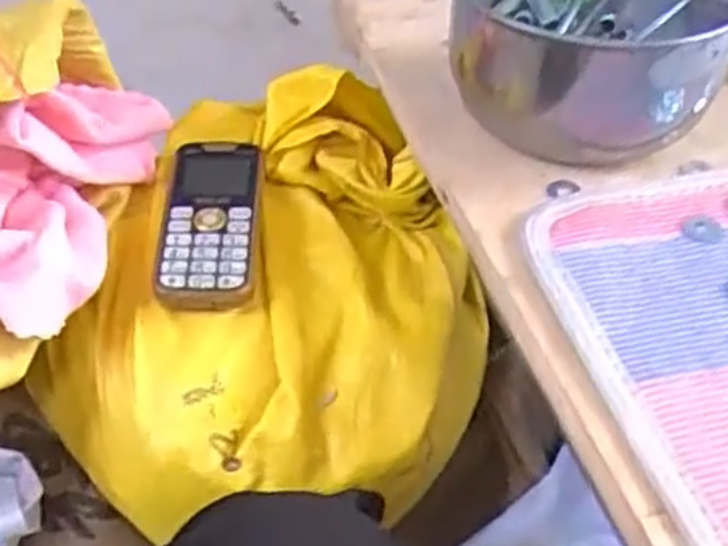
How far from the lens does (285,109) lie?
608 millimetres

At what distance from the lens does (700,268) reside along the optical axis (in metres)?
0.462

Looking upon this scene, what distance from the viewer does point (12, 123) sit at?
0.485 m

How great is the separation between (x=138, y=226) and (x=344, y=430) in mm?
179

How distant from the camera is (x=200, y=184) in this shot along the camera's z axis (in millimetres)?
560

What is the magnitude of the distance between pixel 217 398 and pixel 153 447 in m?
0.045

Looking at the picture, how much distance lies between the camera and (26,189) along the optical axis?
53.3 centimetres

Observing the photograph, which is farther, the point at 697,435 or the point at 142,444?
the point at 142,444

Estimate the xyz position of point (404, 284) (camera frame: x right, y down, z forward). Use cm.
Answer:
(2.5, 0.7, 57.1)

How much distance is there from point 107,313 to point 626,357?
28.3cm

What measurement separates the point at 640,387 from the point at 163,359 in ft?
0.820

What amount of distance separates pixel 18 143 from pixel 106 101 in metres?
0.085

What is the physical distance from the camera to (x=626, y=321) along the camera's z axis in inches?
17.03

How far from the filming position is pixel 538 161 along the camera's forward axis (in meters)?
0.520

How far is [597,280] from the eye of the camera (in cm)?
45.2

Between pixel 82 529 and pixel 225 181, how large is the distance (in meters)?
0.234

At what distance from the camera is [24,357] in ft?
1.557

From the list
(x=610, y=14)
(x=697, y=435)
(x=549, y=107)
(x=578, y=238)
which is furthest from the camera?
(x=610, y=14)

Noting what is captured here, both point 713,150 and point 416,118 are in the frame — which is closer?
point 713,150

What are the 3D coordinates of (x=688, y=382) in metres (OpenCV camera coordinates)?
(0.141, 0.047, 0.409)

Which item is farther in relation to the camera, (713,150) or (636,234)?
(713,150)

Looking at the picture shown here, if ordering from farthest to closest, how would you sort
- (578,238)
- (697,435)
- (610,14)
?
(610,14) → (578,238) → (697,435)

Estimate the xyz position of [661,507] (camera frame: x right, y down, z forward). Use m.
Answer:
(0.116, 0.092, 0.368)
